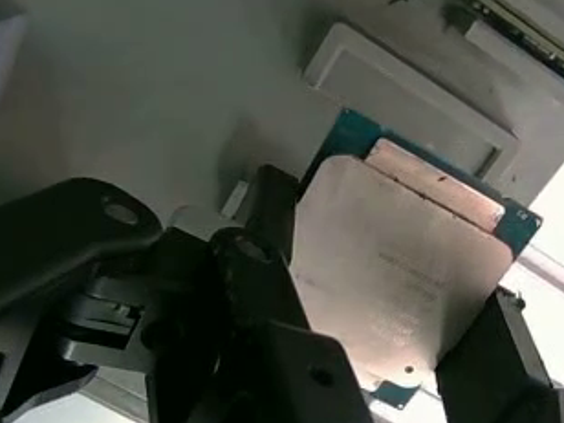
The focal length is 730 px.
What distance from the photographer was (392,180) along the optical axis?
5.34 inches

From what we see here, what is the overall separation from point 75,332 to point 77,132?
11.2 cm

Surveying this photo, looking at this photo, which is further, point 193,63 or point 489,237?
point 193,63

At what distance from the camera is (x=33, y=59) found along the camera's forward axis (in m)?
0.202

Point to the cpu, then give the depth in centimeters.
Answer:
(400,273), 14.2 centimeters

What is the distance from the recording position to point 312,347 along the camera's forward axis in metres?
0.094

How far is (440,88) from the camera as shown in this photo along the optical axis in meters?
0.183

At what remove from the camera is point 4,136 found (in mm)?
209

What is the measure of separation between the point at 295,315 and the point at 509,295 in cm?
6.3

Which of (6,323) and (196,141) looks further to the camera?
(196,141)

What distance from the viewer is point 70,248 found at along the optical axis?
100mm

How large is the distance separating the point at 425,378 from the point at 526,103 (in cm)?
8.6

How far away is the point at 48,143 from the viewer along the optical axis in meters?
0.209

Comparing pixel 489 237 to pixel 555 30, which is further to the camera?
pixel 555 30

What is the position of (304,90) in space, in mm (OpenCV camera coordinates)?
(6, -32, 199)

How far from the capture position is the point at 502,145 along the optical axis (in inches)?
7.36

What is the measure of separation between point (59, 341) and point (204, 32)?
112 mm

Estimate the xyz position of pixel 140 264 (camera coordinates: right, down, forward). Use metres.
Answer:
(-0.021, 0.008, 0.111)
